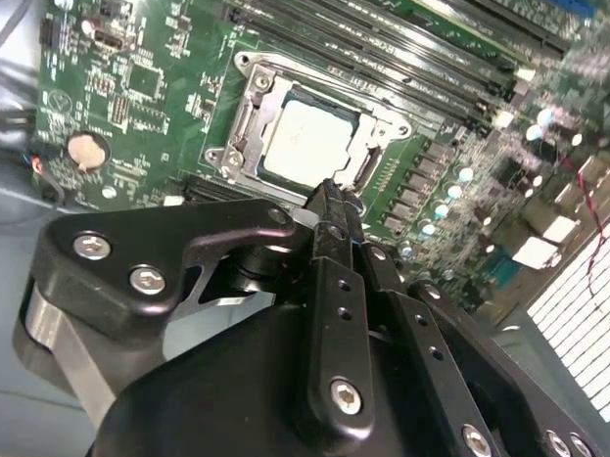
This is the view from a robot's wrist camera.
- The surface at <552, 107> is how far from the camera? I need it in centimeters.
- 21.2 centimeters.
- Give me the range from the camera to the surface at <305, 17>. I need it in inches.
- 7.3 inches.
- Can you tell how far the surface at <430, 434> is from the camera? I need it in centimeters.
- 6.7 centimeters.
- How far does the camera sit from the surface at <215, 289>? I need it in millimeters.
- 104 millimeters.
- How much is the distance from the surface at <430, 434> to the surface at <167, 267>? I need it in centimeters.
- 5.6 centimeters.
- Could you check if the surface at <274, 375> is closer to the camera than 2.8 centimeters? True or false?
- False.
